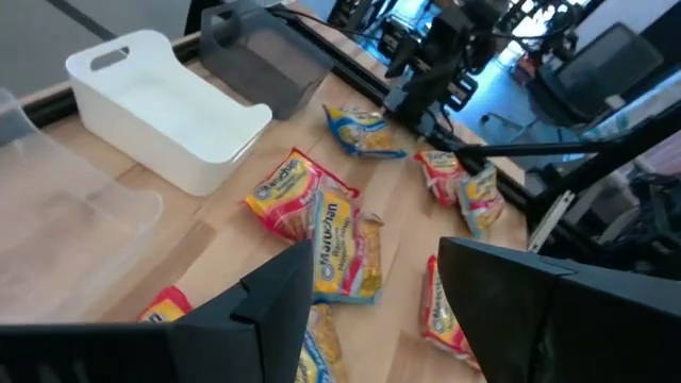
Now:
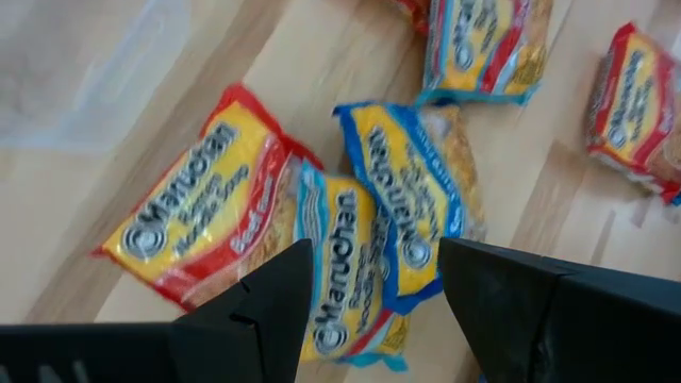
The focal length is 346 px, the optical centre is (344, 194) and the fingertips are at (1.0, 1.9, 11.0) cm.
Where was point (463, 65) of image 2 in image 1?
[327, 277]
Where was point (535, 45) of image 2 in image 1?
[373, 266]
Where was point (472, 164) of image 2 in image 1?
[338, 344]
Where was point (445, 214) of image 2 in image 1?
[314, 379]
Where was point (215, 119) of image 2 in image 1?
[150, 309]
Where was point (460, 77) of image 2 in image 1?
[326, 285]
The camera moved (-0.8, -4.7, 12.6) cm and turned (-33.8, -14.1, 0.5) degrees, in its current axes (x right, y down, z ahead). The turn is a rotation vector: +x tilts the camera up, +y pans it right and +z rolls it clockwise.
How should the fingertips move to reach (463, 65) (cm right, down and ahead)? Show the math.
In image 1: (327, 277)
Lens distortion: small
Without the rotation = (327, 277) rotated by (33.8, 14.1, -0.5) degrees = (417, 64)
Disparity in x = 417 - 463 = -46 px
Pixels from centre = 417 - 344 = 73 px
Depth = (focal length * move right - pixels from centre * move ahead) / disparity = (346 * (-0.8) - 73 * 12.6) / (-46) = (-276.8 - 919.8) / (-46) = -1196.6 / (-46) = 26.0 cm
Right of the camera = (x - centre x) * depth / focal length = (463 - 344) * 26.0 / 346 = 8.9 cm
Down from the camera = (y - centre y) * depth / focal length = (65 - 194) * 26.0 / 346 = -9.7 cm
From the fingertips = (right, down, depth) - fingertips = (8.9, -9.7, 26.0) - (1.0, 1.9, 11.0) = (7.9, -11.6, 15.0) cm
Between the fingers? no
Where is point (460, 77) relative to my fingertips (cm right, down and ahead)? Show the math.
In image 1: (326, 285)
Lens distortion: small
Without the rotation = (326, 285) rotated by (33.8, 14.1, -0.5) degrees = (415, 73)
Disparity in x = 415 - 460 = -45 px
Pixels from centre = 415 - 344 = 71 px
Depth = (focal length * move right - pixels from centre * move ahead) / disparity = (346 * (-0.8) - 71 * 12.6) / (-45) = (-276.8 - 894.6) / (-45) = -1171.4 / (-45) = 26.0 cm
Right of the camera = (x - centre x) * depth / focal length = (460 - 344) * 26.0 / 346 = 8.7 cm
Down from the camera = (y - centre y) * depth / focal length = (77 - 194) * 26.0 / 346 = -8.8 cm
From the fingertips = (right, down, depth) - fingertips = (8.7, -8.8, 26.0) - (1.0, 1.9, 11.0) = (7.7, -10.7, 15.0) cm
Between the fingers? no
